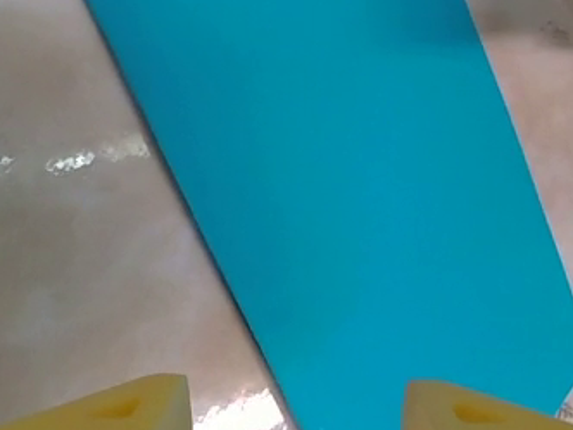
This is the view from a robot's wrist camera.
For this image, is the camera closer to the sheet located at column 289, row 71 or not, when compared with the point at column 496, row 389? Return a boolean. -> true
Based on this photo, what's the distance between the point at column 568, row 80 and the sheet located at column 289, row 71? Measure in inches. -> 4.1 inches
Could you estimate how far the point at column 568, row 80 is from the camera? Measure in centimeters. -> 19.9 centimeters
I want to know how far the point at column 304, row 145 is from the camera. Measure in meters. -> 0.143 meters
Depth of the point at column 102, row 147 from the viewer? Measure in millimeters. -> 117 millimeters
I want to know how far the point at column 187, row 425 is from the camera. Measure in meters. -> 0.094 meters
